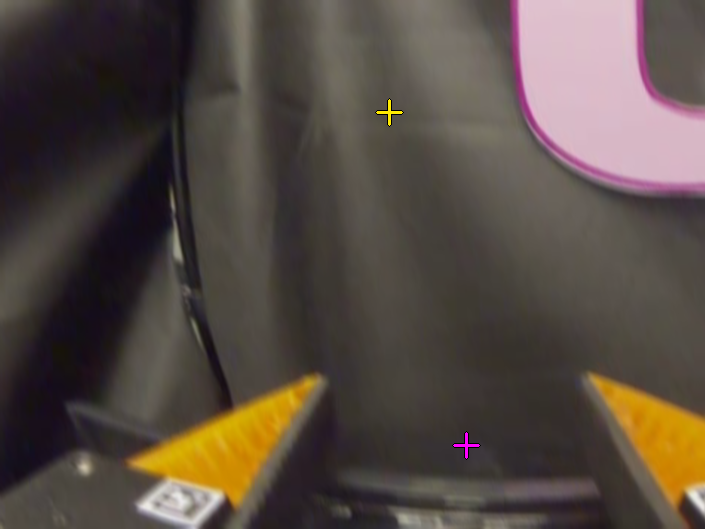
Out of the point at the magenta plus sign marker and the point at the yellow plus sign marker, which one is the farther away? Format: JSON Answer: {"value": "point at the magenta plus sign marker"}
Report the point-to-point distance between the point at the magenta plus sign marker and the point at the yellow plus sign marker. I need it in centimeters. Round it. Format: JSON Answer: {"value_cm": 37}
